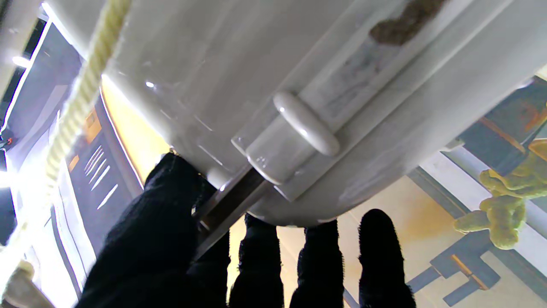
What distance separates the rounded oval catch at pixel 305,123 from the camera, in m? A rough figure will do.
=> around 0.06 m
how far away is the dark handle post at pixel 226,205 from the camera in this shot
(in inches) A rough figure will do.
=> around 3 in
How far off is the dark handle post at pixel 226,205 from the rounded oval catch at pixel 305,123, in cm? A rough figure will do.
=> around 4 cm
